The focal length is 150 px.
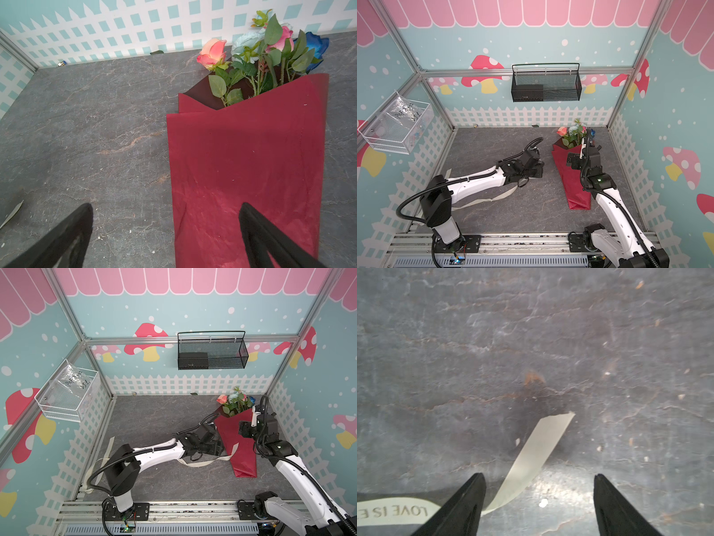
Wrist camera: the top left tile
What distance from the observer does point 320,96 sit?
0.841 feet

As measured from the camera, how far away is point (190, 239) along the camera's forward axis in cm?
23.7

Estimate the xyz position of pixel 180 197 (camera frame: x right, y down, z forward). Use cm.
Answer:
(0.2, 10.1, 26.0)

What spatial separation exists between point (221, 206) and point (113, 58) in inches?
23.93

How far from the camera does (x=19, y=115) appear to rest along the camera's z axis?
49.9 centimetres

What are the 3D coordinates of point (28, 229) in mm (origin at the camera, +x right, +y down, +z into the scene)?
(-333, 197, 310)

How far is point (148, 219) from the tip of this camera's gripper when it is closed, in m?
0.216

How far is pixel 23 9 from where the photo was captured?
454 millimetres

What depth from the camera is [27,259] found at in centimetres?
5.4

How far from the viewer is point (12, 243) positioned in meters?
0.303

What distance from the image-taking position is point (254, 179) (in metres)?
0.248

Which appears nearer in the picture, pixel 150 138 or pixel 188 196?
pixel 188 196

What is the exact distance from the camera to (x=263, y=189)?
237 millimetres

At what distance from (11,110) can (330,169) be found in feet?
3.074

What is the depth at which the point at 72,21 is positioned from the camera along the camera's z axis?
1.548 feet

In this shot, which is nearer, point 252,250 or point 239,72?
point 252,250

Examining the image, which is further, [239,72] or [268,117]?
[239,72]

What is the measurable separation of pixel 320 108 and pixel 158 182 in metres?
0.296

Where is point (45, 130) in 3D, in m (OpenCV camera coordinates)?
(-0.418, -0.011, 0.436)

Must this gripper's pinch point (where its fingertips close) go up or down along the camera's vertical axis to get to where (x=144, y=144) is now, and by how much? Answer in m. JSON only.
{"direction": "up", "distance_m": 0.024}

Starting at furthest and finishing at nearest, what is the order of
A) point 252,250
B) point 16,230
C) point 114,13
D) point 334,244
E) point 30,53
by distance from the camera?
point 30,53 > point 114,13 > point 16,230 > point 334,244 > point 252,250

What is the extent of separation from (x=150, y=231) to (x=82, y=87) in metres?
0.482

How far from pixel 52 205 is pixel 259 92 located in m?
0.504

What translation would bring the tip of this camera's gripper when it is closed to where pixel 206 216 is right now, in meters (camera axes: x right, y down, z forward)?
(0.052, 0.075, 0.151)

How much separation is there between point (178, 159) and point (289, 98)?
217mm

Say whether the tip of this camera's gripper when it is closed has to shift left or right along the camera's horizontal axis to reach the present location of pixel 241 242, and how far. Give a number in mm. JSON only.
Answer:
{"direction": "right", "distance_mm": 96}

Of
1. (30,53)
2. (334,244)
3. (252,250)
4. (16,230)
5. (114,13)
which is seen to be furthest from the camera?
(30,53)
